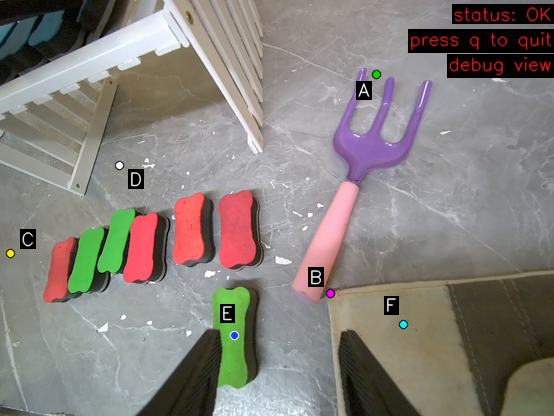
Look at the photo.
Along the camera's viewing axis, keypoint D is 0.336 m out.
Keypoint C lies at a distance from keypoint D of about 0.204 m.
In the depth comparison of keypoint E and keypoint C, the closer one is keypoint E.
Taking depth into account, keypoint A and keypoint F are 0.239 m apart.
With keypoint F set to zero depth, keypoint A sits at 0.089 m.
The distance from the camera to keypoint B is 0.195 m.
